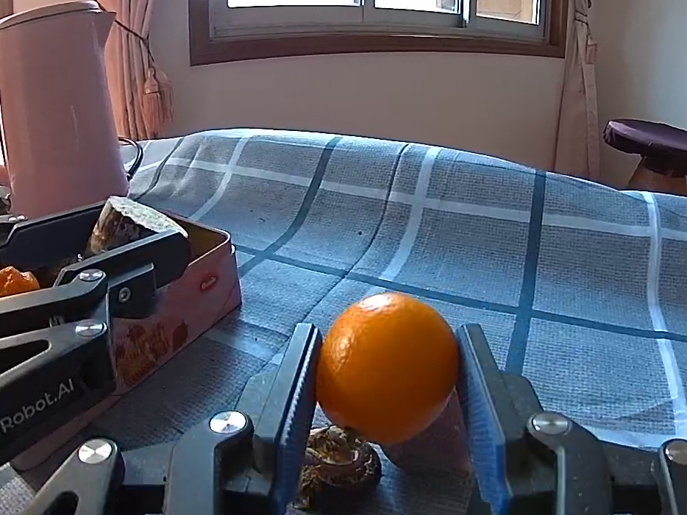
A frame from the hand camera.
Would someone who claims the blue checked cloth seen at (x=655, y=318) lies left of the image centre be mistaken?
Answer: yes
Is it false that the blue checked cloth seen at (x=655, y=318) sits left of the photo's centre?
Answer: yes
